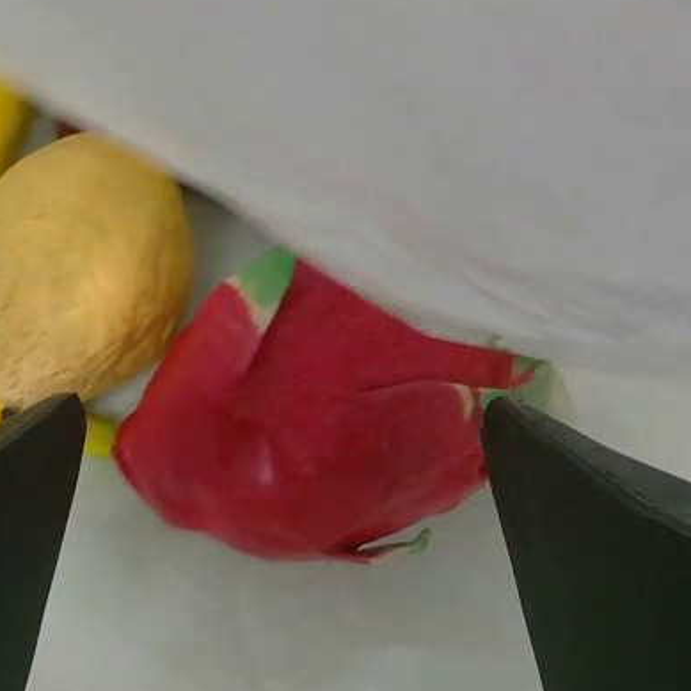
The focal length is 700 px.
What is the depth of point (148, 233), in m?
0.218
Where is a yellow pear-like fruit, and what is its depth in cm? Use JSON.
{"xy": [79, 238], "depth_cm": 21.0}
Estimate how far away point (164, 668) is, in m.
0.230
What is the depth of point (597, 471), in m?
0.102
